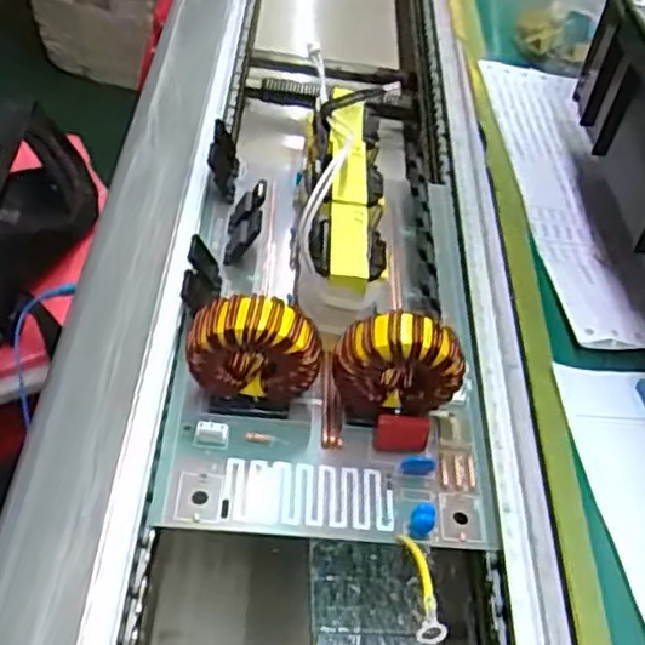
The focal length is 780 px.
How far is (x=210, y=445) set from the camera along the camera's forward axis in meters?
0.313

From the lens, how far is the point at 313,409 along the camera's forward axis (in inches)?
13.21

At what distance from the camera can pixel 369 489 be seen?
1.019 ft

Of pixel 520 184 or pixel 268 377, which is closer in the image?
pixel 268 377

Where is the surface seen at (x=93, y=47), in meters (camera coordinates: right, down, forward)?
(-0.496, -0.595, 1.737)

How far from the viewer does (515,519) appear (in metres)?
0.298

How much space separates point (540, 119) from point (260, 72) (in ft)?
0.855

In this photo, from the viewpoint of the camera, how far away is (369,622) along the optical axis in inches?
14.49

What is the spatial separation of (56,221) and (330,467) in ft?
1.532

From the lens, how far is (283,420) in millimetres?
323

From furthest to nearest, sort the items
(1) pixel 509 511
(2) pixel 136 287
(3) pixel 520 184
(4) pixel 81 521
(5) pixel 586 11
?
1. (5) pixel 586 11
2. (3) pixel 520 184
3. (2) pixel 136 287
4. (1) pixel 509 511
5. (4) pixel 81 521

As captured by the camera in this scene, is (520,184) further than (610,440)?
Yes

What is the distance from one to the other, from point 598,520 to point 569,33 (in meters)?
0.359

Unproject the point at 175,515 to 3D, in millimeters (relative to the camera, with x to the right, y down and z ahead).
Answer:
(-55, 72, 292)

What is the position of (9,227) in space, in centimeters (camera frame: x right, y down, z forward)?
(-26.5, -8.0, 67.3)

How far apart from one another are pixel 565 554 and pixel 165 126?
0.984ft

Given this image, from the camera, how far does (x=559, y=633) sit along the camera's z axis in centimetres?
26.8

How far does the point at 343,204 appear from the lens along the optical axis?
34.4 cm

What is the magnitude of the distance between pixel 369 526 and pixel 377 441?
36 mm

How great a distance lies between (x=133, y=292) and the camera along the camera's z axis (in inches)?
13.51

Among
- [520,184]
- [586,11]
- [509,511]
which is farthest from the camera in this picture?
[586,11]
